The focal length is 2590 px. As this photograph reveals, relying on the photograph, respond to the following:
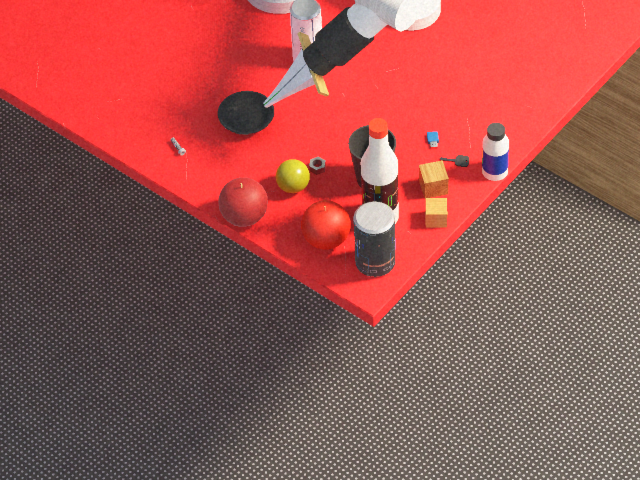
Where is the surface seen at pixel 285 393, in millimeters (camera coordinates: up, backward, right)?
(-299, -5036, -67)

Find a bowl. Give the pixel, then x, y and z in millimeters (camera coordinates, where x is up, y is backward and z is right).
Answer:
(245, 112), at (219, -4444, -128)

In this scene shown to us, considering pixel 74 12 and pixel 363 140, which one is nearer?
pixel 363 140

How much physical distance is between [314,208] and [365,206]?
0.345ft

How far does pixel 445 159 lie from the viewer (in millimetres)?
4366

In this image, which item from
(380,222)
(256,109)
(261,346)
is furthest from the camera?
(261,346)

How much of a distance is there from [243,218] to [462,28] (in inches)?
23.19

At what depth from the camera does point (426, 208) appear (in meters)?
4.260

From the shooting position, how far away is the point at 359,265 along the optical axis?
13.818 feet

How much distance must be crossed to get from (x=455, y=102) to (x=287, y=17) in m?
0.357

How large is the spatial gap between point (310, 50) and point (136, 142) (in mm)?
372

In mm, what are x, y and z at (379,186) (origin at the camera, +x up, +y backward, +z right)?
(87, -4192, 96)

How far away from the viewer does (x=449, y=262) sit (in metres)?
5.220

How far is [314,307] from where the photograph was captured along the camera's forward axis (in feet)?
16.937

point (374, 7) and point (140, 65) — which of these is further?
point (140, 65)

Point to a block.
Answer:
[436, 212]

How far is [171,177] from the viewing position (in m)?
4.366

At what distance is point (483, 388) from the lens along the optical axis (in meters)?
5.027

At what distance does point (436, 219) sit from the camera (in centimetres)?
426.3
